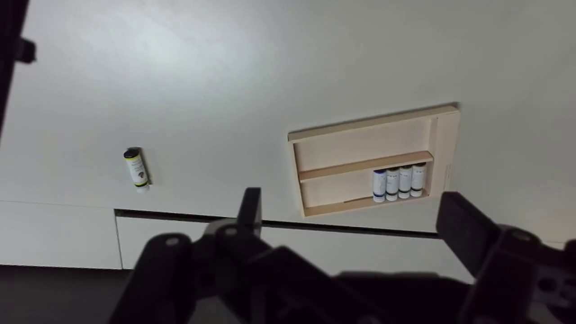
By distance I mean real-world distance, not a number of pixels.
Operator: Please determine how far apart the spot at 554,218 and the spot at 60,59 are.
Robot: 39.3 inches
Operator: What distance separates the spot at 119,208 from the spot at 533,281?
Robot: 26.1 inches
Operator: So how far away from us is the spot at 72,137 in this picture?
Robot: 21.0 inches
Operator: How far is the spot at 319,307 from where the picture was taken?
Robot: 2.9 inches
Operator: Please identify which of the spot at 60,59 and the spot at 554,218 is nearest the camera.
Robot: the spot at 60,59
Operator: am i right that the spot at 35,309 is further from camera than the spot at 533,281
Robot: yes
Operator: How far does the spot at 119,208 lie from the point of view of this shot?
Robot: 24.6 inches
